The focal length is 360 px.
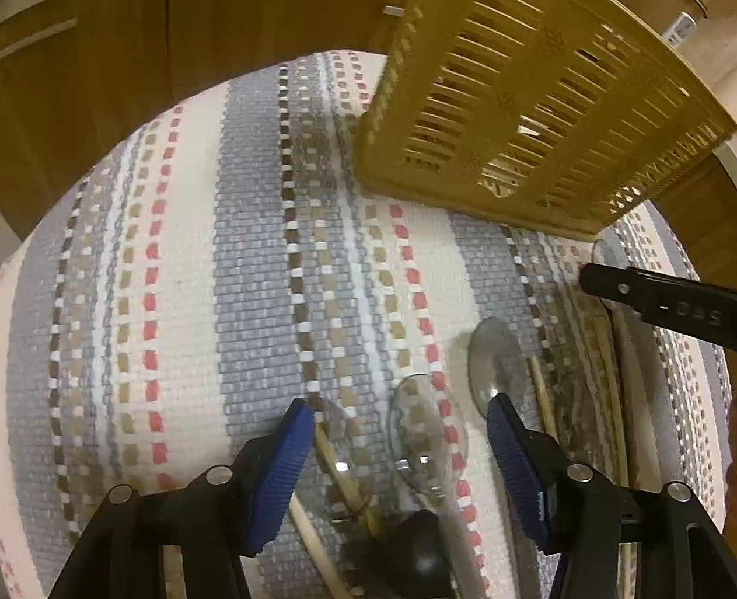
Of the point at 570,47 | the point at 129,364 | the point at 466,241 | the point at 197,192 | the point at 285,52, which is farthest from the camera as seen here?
the point at 285,52

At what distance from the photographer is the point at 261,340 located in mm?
146

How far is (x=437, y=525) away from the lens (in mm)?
121

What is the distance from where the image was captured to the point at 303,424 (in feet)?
0.358

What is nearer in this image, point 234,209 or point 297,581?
point 297,581

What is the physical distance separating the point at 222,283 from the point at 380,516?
0.396ft

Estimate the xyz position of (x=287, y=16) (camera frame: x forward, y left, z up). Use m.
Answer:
(0.279, 0.091, 0.292)

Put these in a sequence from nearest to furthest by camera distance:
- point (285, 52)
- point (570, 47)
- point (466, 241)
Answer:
point (570, 47) → point (466, 241) → point (285, 52)

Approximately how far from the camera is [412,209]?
192 millimetres

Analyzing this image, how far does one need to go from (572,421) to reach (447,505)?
0.281 ft

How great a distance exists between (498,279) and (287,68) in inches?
8.24

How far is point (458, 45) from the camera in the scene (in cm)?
10.8

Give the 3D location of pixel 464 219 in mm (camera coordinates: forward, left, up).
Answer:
(198, -54, 47)

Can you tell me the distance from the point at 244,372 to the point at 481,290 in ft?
0.404

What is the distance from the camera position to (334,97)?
216 millimetres

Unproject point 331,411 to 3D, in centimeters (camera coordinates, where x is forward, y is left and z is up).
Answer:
(14.2, 1.6, -4.5)

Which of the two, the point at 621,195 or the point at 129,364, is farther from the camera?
the point at 621,195

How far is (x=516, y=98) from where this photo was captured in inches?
4.94

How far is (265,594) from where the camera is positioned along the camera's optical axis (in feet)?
0.341

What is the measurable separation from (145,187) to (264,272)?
88mm

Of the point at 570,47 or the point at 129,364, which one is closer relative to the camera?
the point at 570,47

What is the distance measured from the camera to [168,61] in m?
0.288

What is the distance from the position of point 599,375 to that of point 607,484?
0.146m
